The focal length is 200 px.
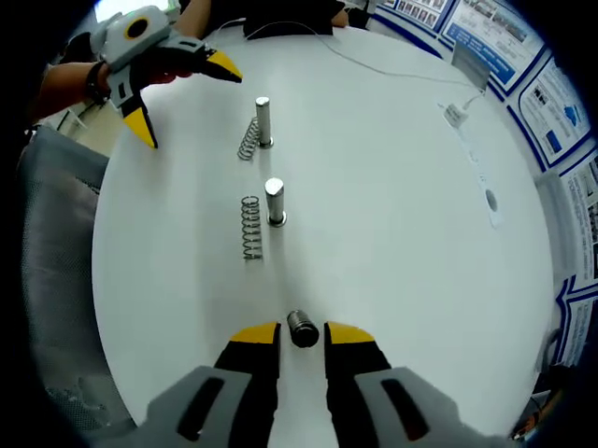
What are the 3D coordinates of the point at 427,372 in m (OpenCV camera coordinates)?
(0.137, 0.157, 0.140)

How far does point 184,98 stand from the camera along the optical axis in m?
0.206

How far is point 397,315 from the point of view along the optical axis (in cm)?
15.7

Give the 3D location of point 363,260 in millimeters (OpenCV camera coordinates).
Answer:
(54, 27, 168)

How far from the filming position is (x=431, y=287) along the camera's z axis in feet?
0.550

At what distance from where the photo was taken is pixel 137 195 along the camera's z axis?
0.527ft

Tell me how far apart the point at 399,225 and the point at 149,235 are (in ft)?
0.819

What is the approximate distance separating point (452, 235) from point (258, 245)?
0.219 meters

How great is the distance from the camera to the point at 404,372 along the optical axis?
0.049 m

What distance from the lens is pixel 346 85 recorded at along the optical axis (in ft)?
0.786

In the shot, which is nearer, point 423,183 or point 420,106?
point 423,183

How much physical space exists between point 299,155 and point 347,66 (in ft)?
0.821

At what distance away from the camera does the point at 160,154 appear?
0.579 feet

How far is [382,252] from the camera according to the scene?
0.563 feet

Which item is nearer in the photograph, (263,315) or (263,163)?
(263,315)

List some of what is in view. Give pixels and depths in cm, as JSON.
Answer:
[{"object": "pin", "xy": [301, 329], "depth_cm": 10.9}]

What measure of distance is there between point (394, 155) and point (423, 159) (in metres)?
0.050
